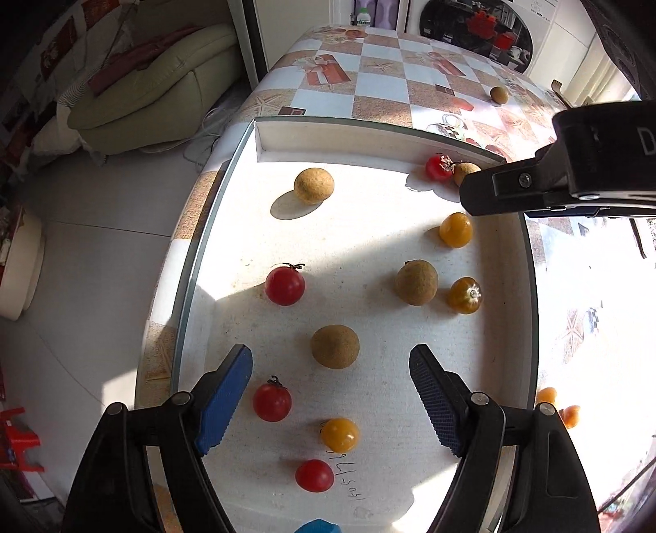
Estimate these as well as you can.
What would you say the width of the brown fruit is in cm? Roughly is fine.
3 cm
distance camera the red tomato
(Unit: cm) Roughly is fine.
12 cm
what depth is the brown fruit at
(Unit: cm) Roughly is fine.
13 cm
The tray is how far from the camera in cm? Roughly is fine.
17 cm
